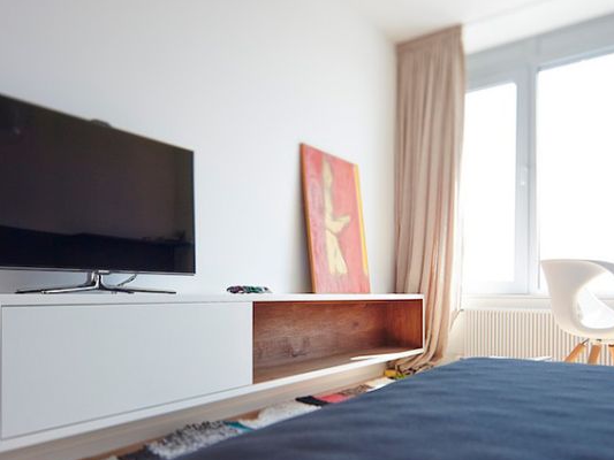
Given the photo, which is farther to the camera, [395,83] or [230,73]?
[395,83]

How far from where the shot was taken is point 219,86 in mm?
2875

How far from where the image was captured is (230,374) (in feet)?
7.58

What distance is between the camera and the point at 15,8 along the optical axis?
197 centimetres

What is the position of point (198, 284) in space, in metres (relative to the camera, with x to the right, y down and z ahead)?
(-0.50, 0.25, 2.64)

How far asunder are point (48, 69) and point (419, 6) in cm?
275

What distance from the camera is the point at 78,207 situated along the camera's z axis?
6.29 ft

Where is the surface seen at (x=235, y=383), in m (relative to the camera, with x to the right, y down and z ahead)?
(-0.29, 0.63, 2.34)

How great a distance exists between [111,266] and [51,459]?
699 mm

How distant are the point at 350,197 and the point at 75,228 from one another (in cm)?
225

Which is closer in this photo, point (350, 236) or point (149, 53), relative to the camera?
point (149, 53)

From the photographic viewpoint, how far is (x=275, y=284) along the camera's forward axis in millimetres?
3168

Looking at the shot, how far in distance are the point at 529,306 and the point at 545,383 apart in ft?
9.77

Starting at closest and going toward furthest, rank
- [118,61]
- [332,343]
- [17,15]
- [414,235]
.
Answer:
1. [17,15]
2. [118,61]
3. [332,343]
4. [414,235]

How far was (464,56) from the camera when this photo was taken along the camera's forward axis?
4.39 m

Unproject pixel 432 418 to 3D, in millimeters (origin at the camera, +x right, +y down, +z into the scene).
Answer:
(196, 299, 939)

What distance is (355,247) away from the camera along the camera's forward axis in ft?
12.6

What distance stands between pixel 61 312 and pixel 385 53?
11.4 feet

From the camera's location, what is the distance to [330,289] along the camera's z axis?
3469 millimetres

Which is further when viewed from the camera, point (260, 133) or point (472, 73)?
point (472, 73)

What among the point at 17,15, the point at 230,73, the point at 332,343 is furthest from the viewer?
the point at 332,343

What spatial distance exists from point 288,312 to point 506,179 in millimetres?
2105

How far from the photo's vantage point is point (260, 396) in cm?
292
